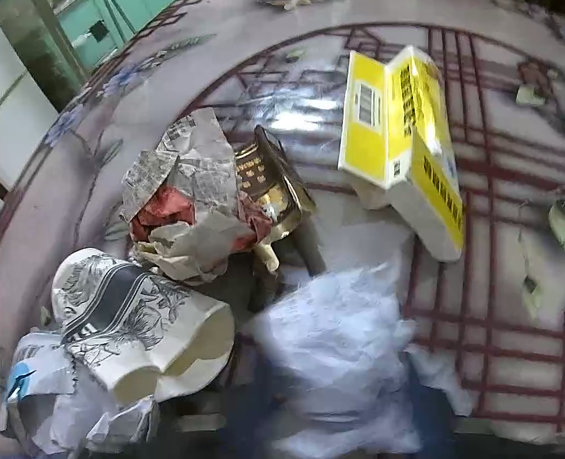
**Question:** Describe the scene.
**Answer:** Several pieces of discarded packaging and crumpled paper lie on a shiny table decorated with flowers and dark red lines. They include a squashed paper cup, crumpled printed paper, a yellow and white box and a gold and brown package. A blurry white crumpled item sits near the camera.

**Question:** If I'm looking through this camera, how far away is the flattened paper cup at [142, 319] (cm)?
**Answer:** 14.3 centimetres

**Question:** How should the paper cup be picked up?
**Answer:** Grip it gently by its sides, since it is already squashed and will bend easily.

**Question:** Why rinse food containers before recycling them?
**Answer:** Leftover food can contaminate other recyclables and attract pests.

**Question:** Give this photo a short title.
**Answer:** Paper and packaging waste on a patterned table

